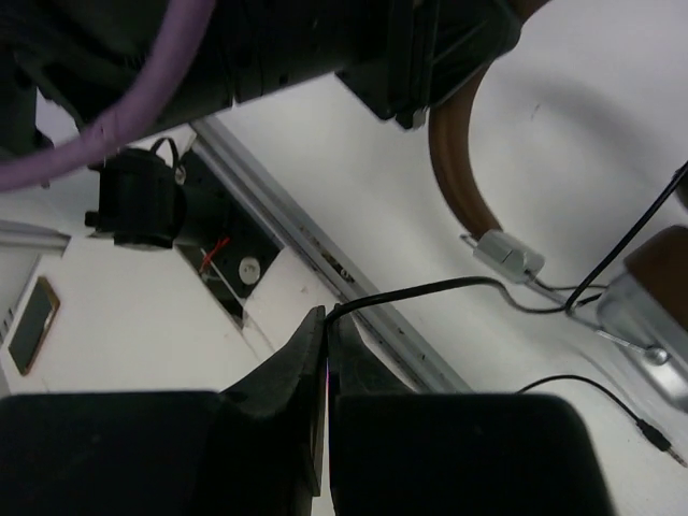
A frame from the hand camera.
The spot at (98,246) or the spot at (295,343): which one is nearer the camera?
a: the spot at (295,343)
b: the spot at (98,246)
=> a
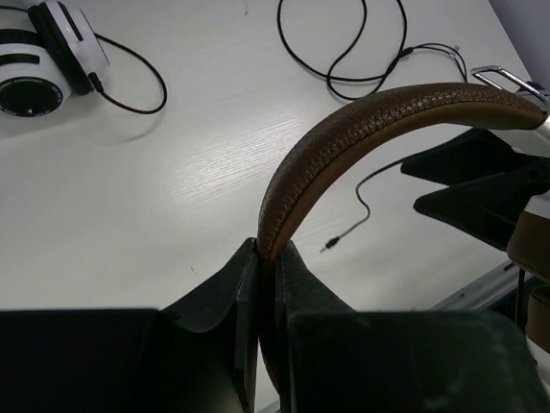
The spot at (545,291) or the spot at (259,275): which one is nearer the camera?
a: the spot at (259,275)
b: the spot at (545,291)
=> a
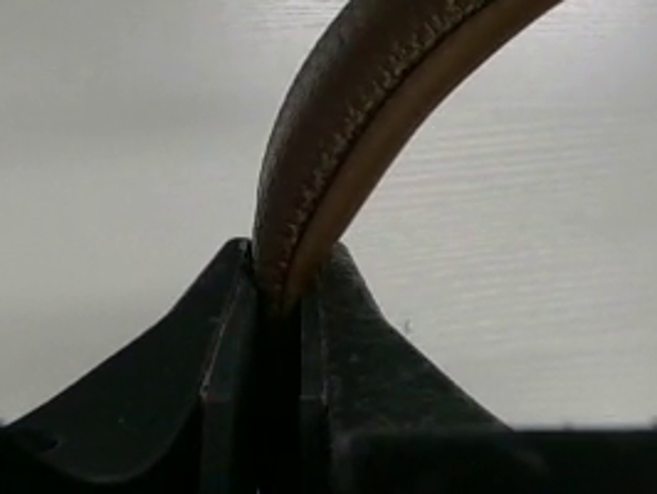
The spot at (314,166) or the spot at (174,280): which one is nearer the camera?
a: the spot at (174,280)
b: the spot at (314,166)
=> b
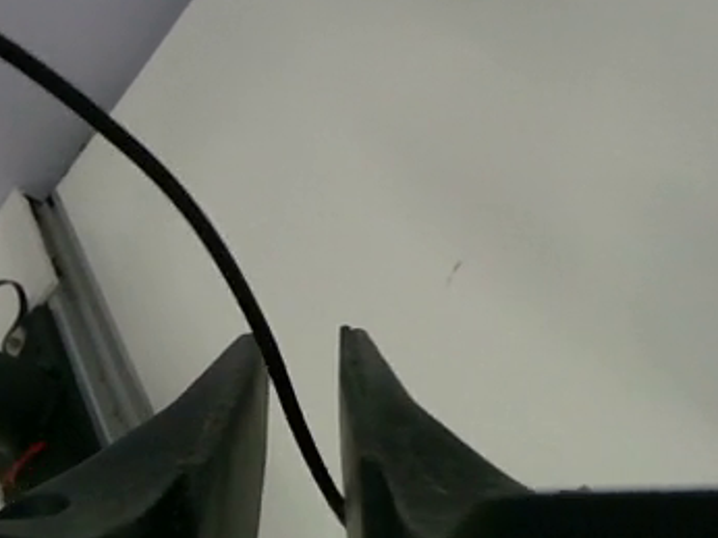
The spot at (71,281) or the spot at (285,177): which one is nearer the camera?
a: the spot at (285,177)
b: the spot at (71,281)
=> a
